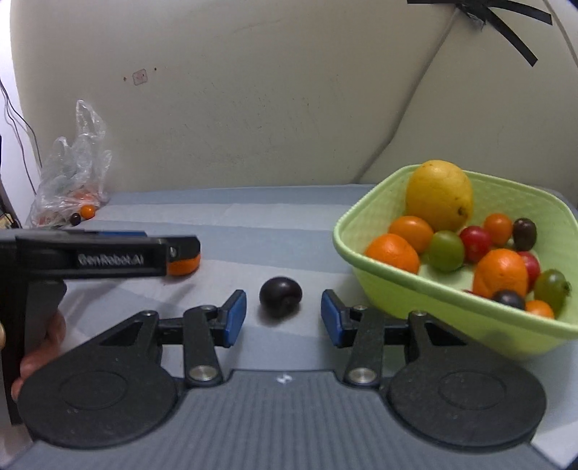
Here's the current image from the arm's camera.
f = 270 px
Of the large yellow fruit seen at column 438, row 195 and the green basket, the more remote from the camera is the large yellow fruit.
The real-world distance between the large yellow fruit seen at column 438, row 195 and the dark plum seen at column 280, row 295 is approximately 139 mm.
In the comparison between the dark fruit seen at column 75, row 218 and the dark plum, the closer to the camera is the dark plum.
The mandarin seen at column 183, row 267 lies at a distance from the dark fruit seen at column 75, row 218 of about 361 mm.
